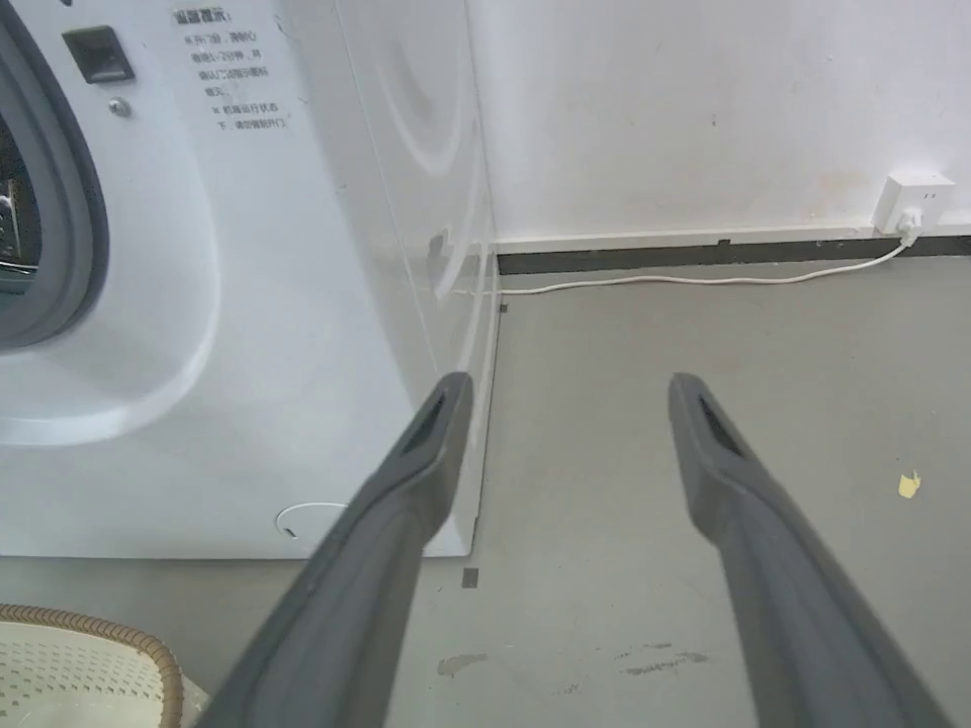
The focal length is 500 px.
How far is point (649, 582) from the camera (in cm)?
50.3
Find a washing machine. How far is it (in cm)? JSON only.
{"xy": [205, 289], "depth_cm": 28.4}
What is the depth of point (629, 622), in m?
0.48
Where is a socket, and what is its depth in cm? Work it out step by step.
Pixel: (919, 190)
Endpoints: (879, 203), (948, 203)
Size in the image = 948 - 879 = 69 px
Real size ≈ 10.8 cm
Distance = focal length · real size / size in the image = 500 · 10.8 / 69 = 78.3 cm
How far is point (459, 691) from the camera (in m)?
0.44
